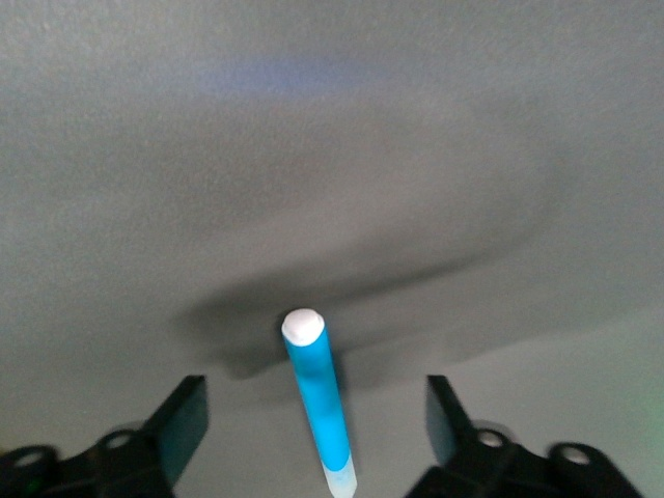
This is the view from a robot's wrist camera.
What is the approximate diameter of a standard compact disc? 12 centimetres
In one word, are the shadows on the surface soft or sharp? Soft
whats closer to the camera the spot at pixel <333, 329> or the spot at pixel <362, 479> the spot at pixel <333, 329>
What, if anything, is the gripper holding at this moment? Nothing
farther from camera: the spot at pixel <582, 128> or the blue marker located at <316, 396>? the blue marker located at <316, 396>
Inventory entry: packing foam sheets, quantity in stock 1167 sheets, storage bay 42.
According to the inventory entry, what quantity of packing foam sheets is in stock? 1167 sheets
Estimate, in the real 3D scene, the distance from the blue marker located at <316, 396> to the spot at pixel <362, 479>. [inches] 4 inches
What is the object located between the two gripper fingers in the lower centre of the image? A blue and white marker
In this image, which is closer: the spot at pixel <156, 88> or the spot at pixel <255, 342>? the spot at pixel <156, 88>
